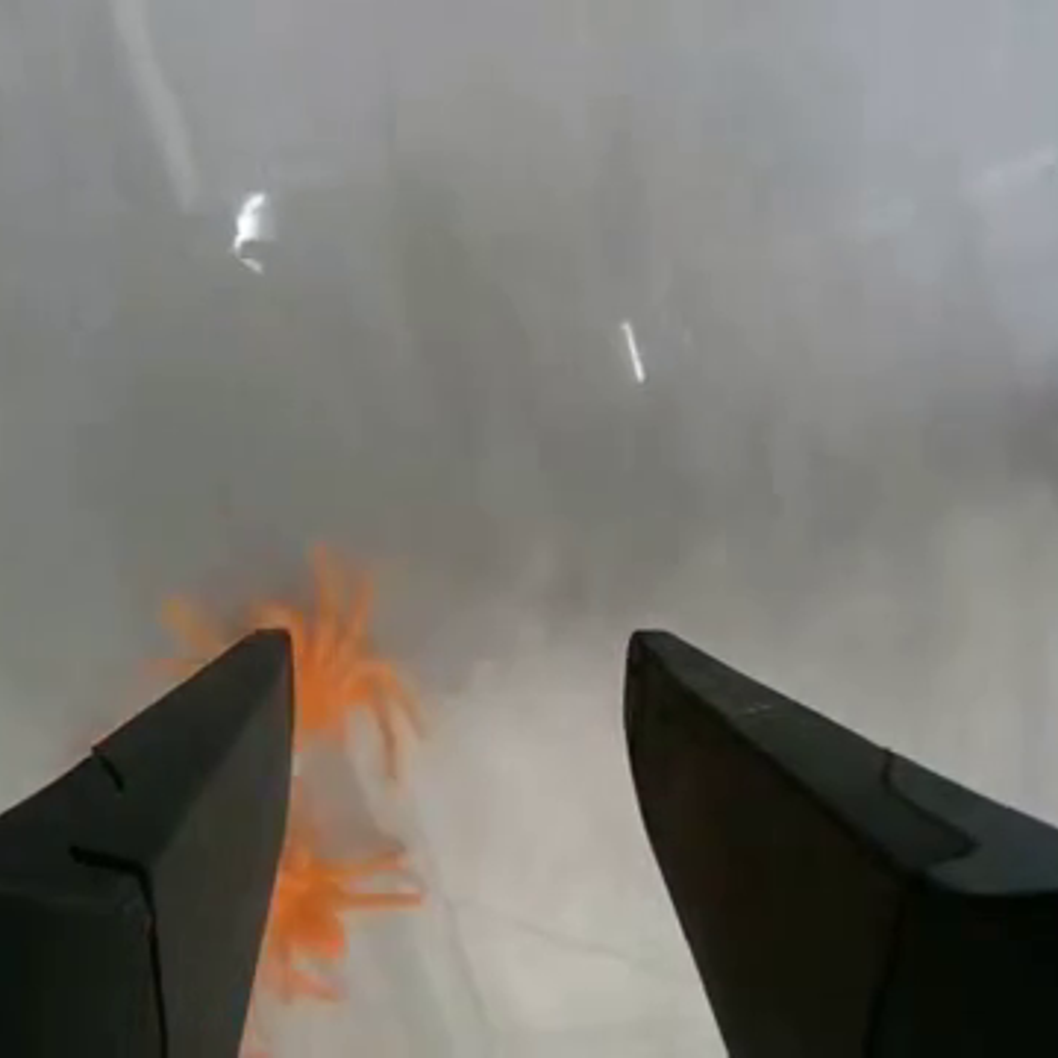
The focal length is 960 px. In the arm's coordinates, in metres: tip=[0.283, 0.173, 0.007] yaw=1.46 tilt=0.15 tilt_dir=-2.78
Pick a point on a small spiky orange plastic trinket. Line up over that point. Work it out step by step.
Small spiky orange plastic trinket: at (315, 706)
Going straight down, the gripper lands at: (480, 647)
Gap right in the picture ≈ -0.021 m
Gap up in the picture ≈ -0.007 m
Picture right, in the arm's axes = (cos(yaw), sin(yaw)) = (cos(1.46), sin(1.46)) = (0.111, 0.994)
Picture up, in the arm's axes = (-sin(yaw), cos(yaw)) = (-0.994, 0.111)
Move = gap right · picture right + gap up · picture up = -0.021 · (0.111, 0.994) + (-0.007) · (-0.994, 0.111) = (0.005, -0.022) m
Goal = tip + move = (0.283, 0.173) + (0.005, -0.022) = (0.288, 0.151) m
Distance to move = √(0.005² + (-0.022)²) = 0.023 m
Lined up before the move (within 0.02 m)? 0.023 ≥ 0.02, so no
